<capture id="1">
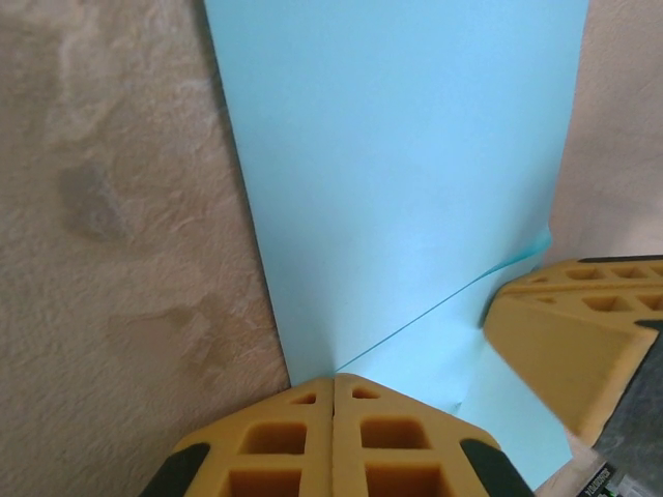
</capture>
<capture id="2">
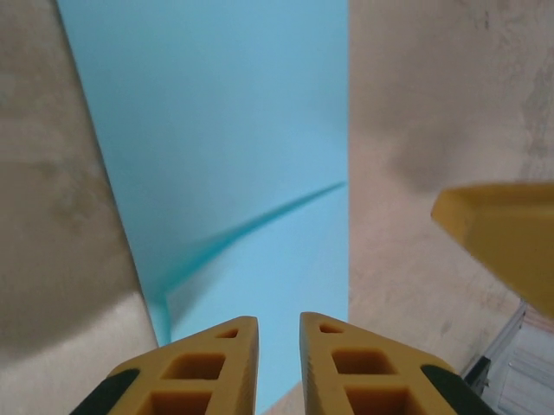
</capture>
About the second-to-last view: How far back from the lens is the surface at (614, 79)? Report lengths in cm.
roughly 12.2 cm
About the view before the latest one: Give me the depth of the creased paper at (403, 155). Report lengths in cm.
roughly 8.1 cm
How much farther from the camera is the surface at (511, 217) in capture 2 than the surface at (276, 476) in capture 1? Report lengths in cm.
4.9 cm
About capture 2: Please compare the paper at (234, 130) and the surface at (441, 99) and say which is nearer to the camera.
the paper at (234, 130)
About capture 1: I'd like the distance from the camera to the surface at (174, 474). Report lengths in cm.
roughly 5.6 cm
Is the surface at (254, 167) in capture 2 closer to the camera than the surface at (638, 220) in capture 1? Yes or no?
yes
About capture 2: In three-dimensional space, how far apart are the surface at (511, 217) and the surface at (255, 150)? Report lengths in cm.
roughly 8.6 cm
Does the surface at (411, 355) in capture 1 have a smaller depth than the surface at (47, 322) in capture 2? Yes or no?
no
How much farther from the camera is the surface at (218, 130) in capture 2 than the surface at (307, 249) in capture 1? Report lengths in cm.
3.0 cm
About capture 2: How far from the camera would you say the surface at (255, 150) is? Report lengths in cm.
roughly 11.6 cm
